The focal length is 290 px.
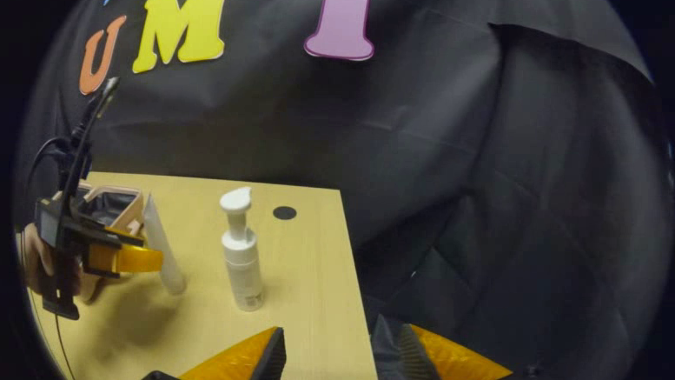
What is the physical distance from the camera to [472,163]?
0.823 m

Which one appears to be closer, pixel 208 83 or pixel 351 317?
pixel 351 317

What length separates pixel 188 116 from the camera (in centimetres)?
68.8

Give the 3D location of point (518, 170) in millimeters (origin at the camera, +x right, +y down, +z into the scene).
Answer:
(489, -80, 668)

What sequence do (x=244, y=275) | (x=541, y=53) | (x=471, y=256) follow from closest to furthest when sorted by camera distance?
(x=244, y=275) < (x=541, y=53) < (x=471, y=256)

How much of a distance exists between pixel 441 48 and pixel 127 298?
95.5 cm

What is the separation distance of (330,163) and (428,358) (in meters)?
0.717

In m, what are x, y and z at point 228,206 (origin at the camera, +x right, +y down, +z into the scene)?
(-0.126, 0.018, 0.313)

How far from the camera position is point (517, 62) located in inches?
24.00

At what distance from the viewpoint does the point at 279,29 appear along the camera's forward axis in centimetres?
60.0

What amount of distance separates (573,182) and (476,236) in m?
0.395

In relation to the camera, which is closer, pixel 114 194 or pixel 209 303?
pixel 209 303

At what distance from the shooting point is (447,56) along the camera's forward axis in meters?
0.666

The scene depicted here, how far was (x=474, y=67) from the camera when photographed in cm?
68.1

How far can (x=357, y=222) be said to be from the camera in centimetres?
89.2

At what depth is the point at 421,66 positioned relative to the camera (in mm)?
679

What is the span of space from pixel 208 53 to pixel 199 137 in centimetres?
26.8

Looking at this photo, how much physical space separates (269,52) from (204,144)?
1.088 ft

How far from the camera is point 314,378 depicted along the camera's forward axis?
30.0cm

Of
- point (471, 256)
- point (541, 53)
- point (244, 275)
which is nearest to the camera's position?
point (244, 275)

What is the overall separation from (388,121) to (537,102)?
415mm

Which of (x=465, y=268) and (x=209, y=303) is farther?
(x=465, y=268)

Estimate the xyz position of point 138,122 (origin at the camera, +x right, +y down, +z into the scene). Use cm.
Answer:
(-57.6, -25.1, 66.9)
